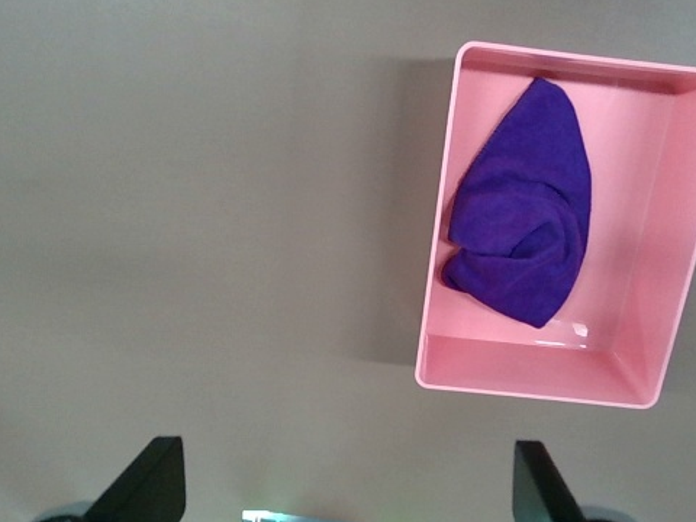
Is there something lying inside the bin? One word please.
Yes
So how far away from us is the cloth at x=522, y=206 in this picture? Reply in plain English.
Close to 54.7 centimetres.
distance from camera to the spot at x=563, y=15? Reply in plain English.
Looks like 51.9 centimetres.
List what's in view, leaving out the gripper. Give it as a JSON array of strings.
["pink bin", "purple cloth", "grey surface"]
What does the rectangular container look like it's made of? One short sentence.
It looks like it's made of smooth, glossy plastic.
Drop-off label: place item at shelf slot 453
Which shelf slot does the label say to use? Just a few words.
Shelf slot 453
